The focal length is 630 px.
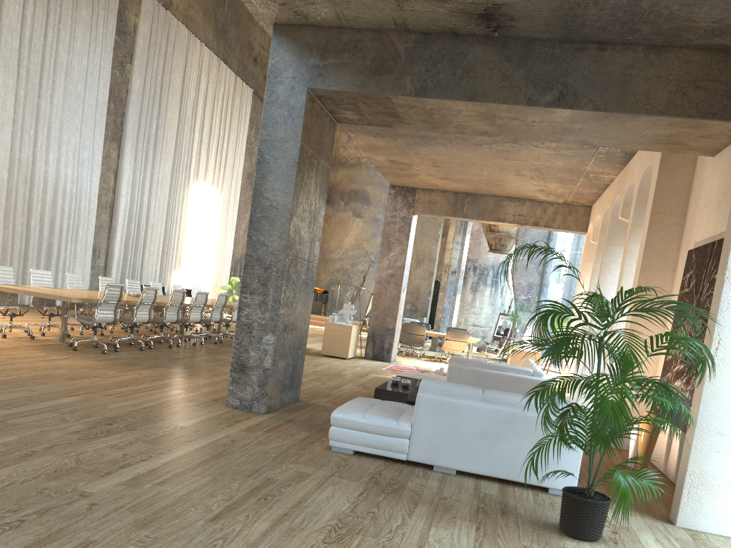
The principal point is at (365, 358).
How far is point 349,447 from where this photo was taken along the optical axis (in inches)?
208

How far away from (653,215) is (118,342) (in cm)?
834

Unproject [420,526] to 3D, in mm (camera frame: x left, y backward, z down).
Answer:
(-330, -3788, 1016)

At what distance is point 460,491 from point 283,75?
4.34 m

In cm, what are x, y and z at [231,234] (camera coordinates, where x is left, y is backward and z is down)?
(521, -2444, -485)

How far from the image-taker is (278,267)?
6.31 m

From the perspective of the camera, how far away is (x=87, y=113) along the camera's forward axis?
15.4 metres

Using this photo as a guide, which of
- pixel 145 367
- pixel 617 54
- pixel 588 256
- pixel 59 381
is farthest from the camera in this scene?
pixel 588 256

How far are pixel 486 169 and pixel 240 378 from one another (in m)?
6.63

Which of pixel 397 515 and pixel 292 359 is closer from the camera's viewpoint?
pixel 397 515

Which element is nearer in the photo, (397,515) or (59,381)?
(397,515)

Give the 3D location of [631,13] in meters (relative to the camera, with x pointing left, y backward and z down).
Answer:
(-2.11, -4.98, -2.74)

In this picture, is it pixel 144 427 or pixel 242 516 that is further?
pixel 144 427

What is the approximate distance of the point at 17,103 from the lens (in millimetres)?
13282

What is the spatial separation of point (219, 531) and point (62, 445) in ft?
5.76

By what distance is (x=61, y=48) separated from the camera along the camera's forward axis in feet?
46.8

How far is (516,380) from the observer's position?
8168 mm

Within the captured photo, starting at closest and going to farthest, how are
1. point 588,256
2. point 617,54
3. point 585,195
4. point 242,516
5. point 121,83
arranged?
point 242,516, point 617,54, point 585,195, point 588,256, point 121,83

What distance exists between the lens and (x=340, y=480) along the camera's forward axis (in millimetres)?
4502

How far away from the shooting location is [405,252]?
45.0 ft

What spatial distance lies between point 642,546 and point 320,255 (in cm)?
2535

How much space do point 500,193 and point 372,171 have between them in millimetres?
15325

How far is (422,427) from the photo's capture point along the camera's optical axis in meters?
5.14
